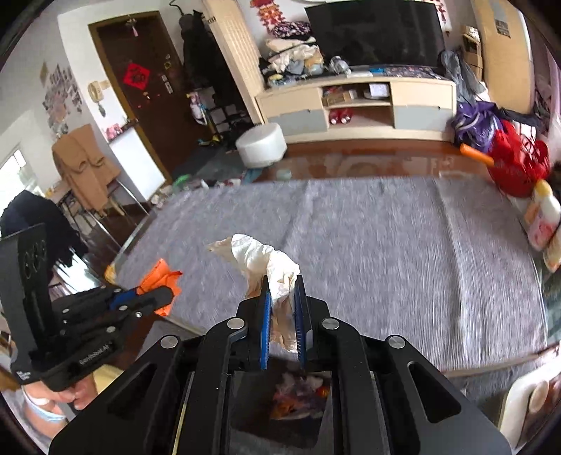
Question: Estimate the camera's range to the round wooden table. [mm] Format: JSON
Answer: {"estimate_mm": null}

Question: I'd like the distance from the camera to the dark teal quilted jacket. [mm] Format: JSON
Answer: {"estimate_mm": null}

